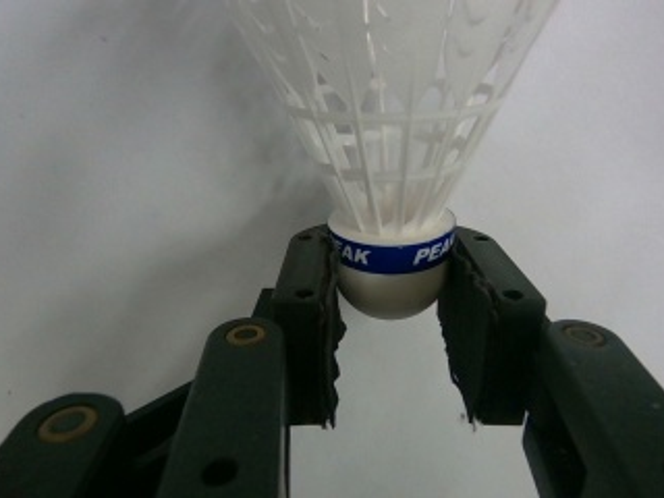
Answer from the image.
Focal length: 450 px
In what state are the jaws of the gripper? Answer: Partly open, around the shuttlecock's base
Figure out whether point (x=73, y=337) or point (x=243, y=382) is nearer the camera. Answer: point (x=243, y=382)
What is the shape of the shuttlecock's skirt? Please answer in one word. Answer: Conical
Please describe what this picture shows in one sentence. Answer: A dark two-fingered gripper is positioned around the base of a white shuttlecock with a blue band, against a plain pale surface.
